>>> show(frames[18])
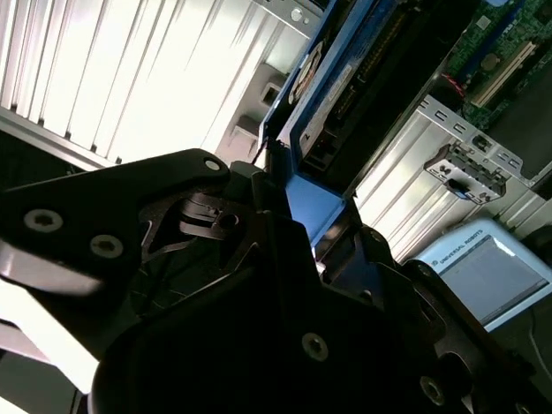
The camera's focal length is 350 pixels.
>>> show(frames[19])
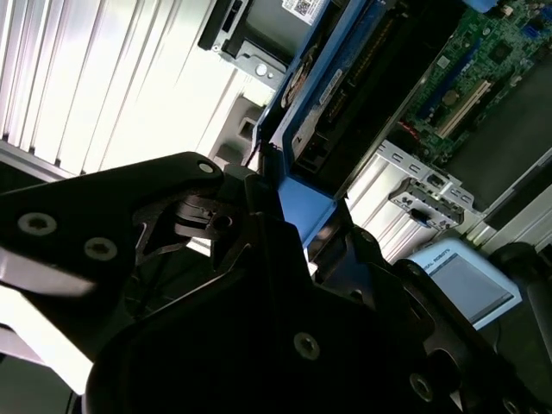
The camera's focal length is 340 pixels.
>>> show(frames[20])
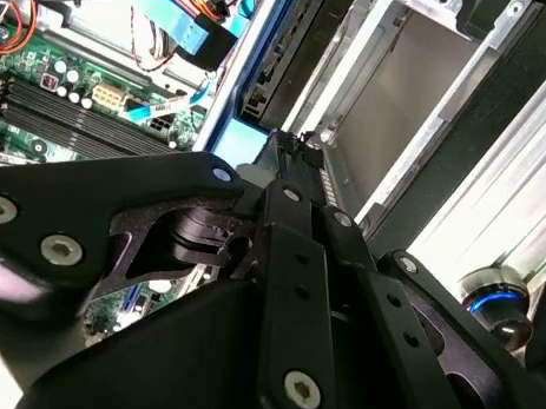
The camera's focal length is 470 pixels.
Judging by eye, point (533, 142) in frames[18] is 367 mm from the camera.
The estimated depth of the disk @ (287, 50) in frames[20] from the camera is 186 mm.
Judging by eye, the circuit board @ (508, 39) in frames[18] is 410 mm from the camera.
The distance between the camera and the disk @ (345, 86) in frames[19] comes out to 122 mm.
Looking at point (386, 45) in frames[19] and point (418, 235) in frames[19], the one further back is point (418, 235) in frames[19].
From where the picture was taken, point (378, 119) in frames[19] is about 121 mm away.
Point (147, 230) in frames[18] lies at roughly 92 mm from the camera.
